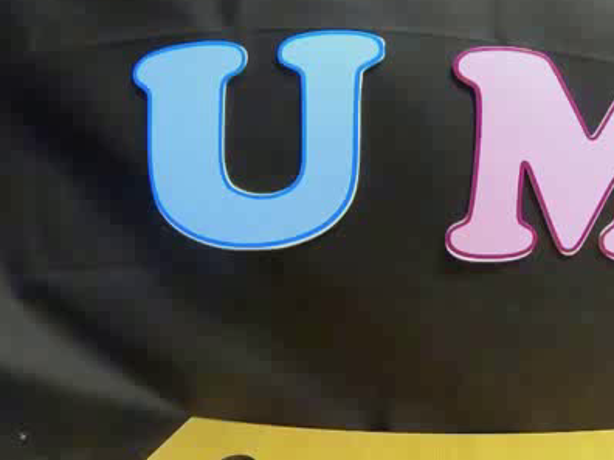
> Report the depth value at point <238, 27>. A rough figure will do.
62 centimeters.
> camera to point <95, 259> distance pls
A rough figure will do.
71 centimeters.
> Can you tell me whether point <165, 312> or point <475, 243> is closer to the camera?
Point <475, 243>.
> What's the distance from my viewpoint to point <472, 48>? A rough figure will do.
56 centimeters.
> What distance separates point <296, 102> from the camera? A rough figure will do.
62 centimeters.
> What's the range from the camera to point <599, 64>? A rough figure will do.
53 centimeters.
